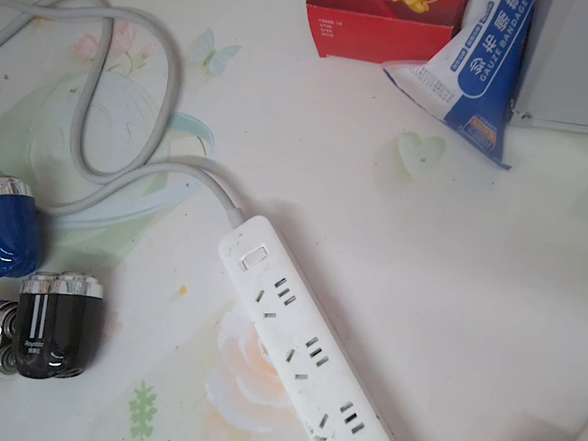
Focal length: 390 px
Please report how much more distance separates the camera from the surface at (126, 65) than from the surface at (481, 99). That's about 143 mm.
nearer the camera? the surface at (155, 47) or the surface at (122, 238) The surface at (122, 238) is closest.
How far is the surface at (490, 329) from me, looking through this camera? Roughly 227 mm from the viewpoint.
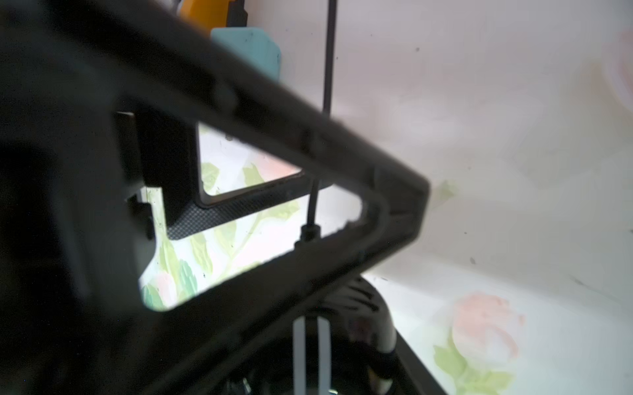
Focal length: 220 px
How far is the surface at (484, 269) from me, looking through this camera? Roughly 124 mm from the viewpoint.
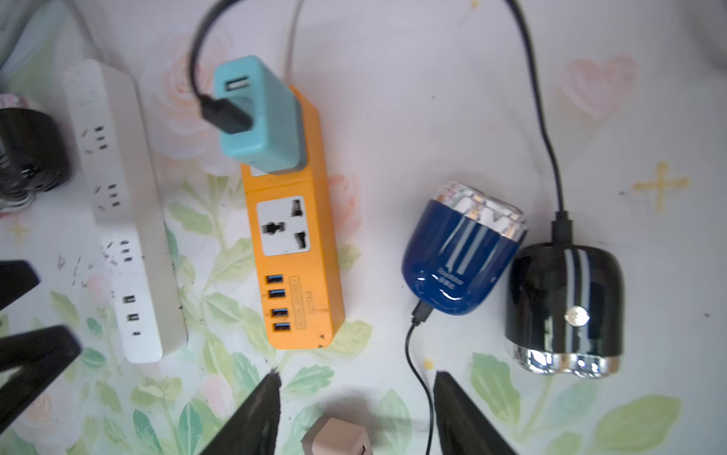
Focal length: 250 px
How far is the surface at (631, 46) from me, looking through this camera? Roughly 147 mm from the viewpoint.
